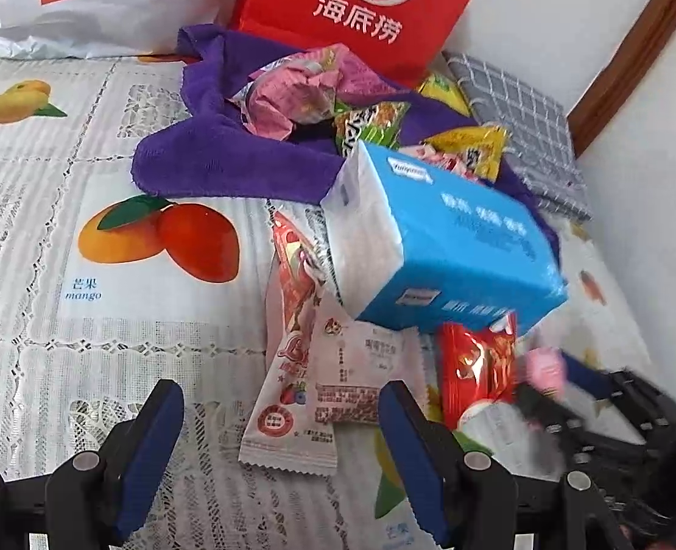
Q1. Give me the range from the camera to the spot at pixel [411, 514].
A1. Approximately 13.9 cm.

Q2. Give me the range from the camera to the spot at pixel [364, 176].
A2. Approximately 19.1 cm.

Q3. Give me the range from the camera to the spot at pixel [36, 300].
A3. Approximately 12.0 cm.

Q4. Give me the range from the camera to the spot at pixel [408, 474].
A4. Approximately 8.5 cm.

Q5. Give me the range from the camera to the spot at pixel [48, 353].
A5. Approximately 11.2 cm.

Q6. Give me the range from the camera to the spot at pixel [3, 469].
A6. Approximately 7.8 cm.

